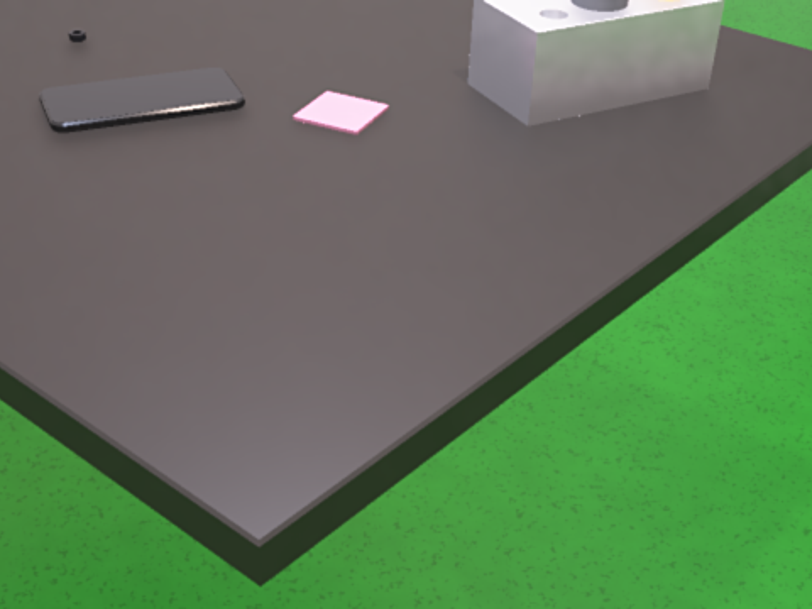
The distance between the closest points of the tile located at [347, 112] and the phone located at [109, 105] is 5 cm.
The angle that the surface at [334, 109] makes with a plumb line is 90°.
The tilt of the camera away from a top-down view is 57°.
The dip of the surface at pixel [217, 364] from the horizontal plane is 0°.
